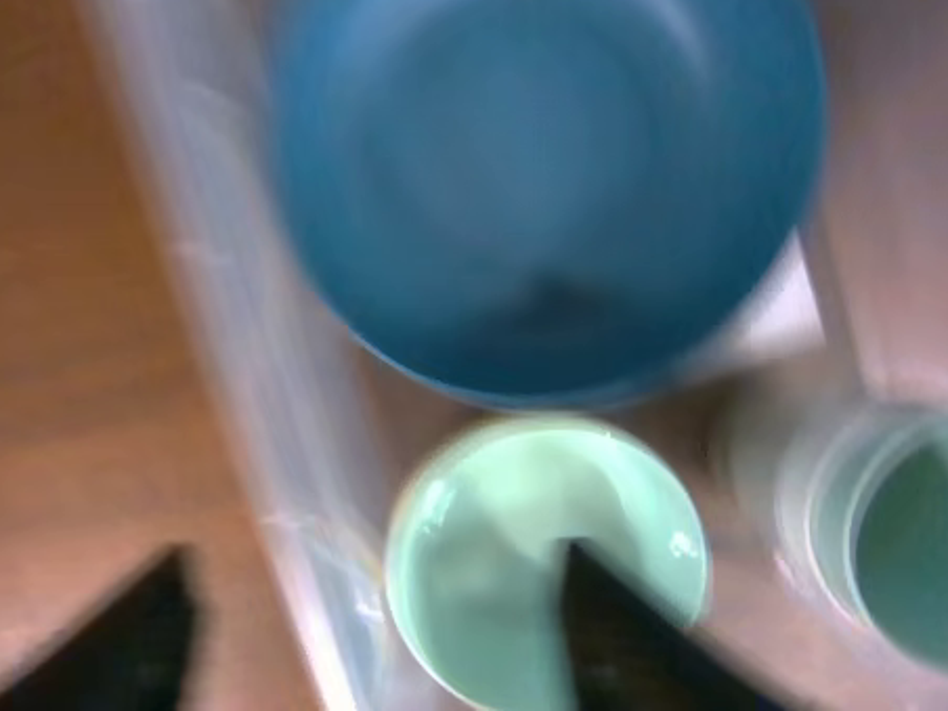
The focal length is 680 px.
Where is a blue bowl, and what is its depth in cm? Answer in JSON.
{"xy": [552, 112], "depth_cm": 29.9}
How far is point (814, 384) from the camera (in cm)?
32.0
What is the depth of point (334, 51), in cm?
27.0
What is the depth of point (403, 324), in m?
0.282
